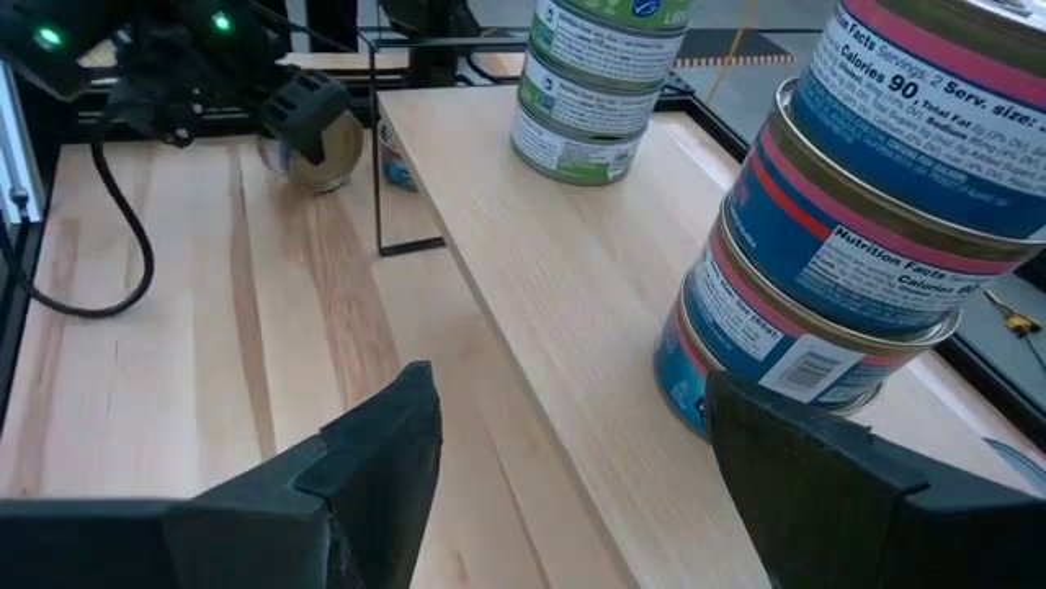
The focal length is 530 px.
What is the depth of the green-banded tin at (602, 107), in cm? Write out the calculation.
Actual size ≈ 7.7 cm
Opposite edges: (520, 84), (647, 121)
Size in the image = sqrt((647 - 520)^2 + (121 - 84)^2) = 132 px
Depth = focal length * actual size / size in the image = 530 * 7.7 / 132 = 30.9 cm
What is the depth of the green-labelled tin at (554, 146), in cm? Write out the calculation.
Actual size ≈ 7.6 cm
Opposite edges: (512, 136), (630, 165)
Size in the image = sqrt((630 - 512)^2 + (165 - 136)^2) = 122 px
Depth = focal length * actual size / size in the image = 530 * 7.6 / 122 = 33.0 cm
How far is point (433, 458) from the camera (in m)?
0.095
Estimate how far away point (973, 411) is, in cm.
46.5
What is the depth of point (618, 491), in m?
0.200
